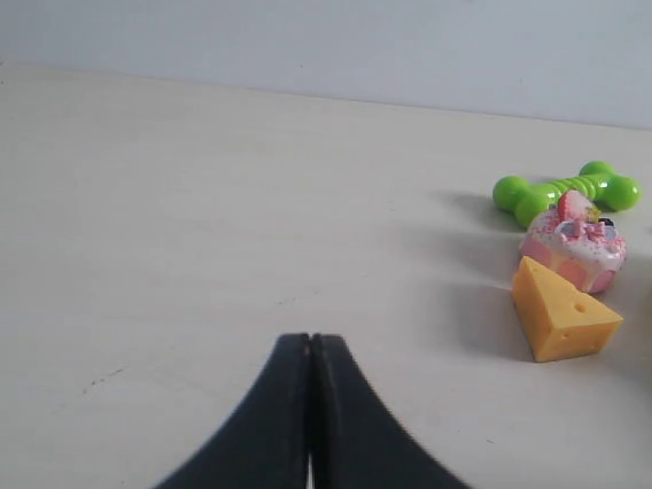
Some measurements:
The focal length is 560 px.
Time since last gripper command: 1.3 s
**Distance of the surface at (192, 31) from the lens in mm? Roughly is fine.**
The surface at (192, 31) sits about 637 millimetres away.

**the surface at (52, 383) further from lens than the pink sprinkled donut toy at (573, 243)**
no

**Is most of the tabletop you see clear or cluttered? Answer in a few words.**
Mostly clear

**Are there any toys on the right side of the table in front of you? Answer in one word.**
Yes

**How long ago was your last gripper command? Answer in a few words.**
1.3 seconds ago

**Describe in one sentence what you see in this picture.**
A pale tabletop is mostly bare, with a green bone-shaped toy, a pink cupcake-like or donut-like toy and an orange cheese-like wedge grouped at the right, and a dark pointed gripper part at the bottom.

